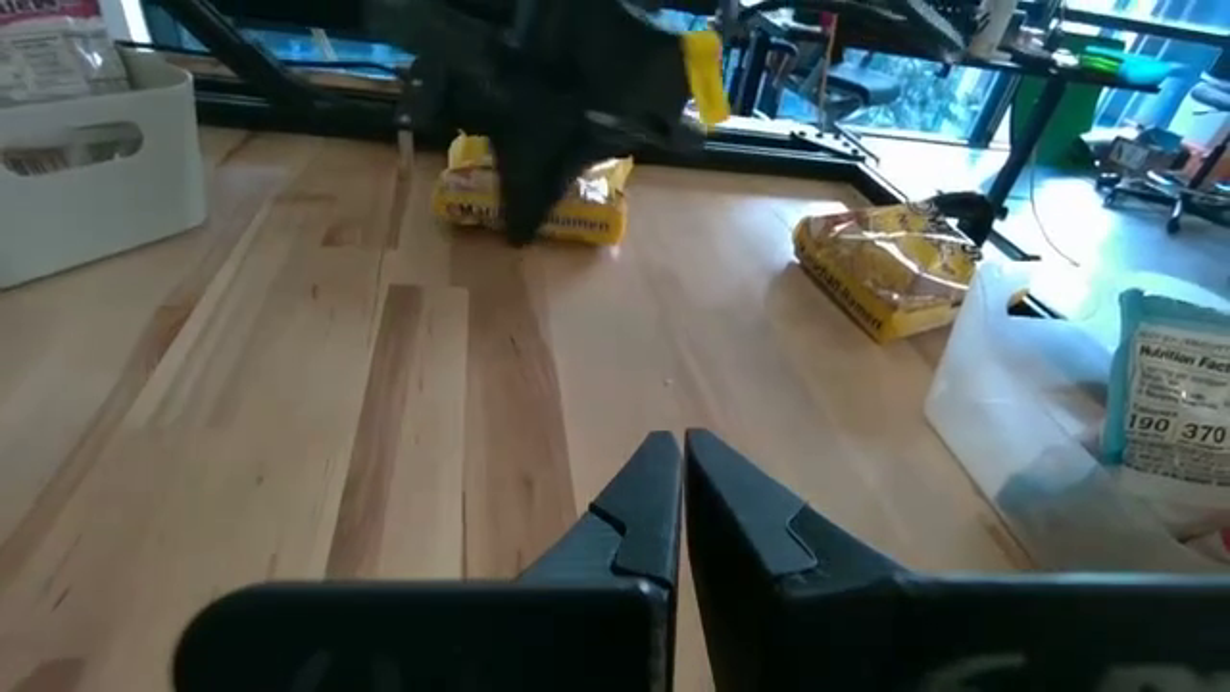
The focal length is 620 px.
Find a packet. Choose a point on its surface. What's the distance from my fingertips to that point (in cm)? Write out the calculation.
Where the fingertips would meet: pixel (687, 452), depth ≈ 10.9 cm
Packet: pixel (1167, 396), depth ≈ 21.6 cm
Forward = object depth − fingertip depth = 21.6 − 10.9 = 10.7 cm
Right of the fingertips ≈ 17.9 cm
Down from the fingertips ≈ -0.1 cm
Straight-line distance = √(forward² + right² + down²) = √(10.7² + 17.9² + (-0.1)²) = 20.9 cm
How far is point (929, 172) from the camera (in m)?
3.428
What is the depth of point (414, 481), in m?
0.244
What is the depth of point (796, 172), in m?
0.601
